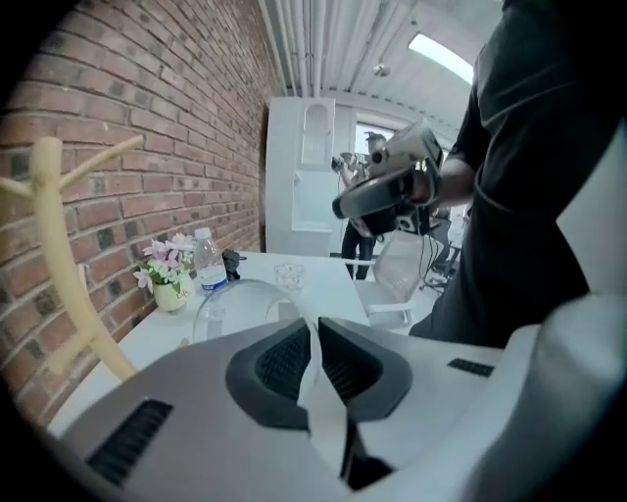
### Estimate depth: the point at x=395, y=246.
100.2 centimeters

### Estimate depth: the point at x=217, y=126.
51.0 centimeters

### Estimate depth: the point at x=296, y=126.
102.4 centimeters

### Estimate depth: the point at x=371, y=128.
230.0 centimeters

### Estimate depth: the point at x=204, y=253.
26.7 centimeters

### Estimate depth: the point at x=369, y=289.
100.8 centimeters

